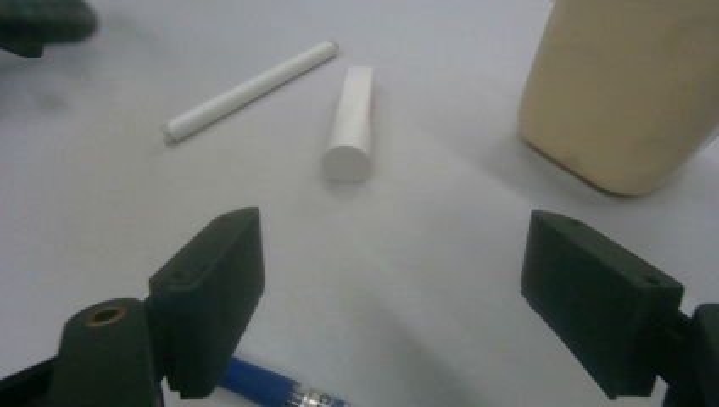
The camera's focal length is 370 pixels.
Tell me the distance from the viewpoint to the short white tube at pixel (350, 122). Maybe 20.3 cm.
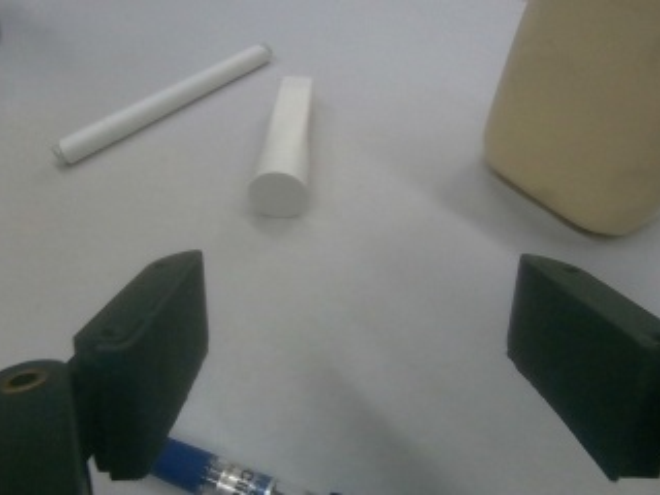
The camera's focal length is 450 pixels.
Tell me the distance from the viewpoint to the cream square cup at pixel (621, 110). Maybe 16.1 cm.
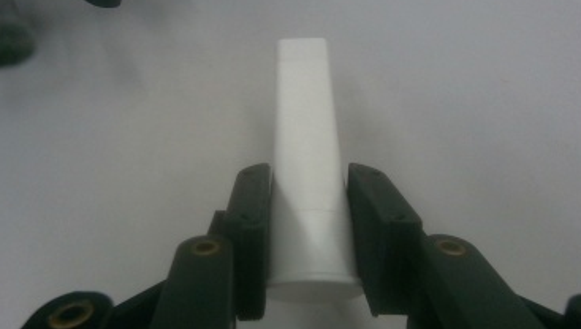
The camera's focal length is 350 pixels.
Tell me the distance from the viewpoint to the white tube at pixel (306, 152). Maybe 8.9 cm.
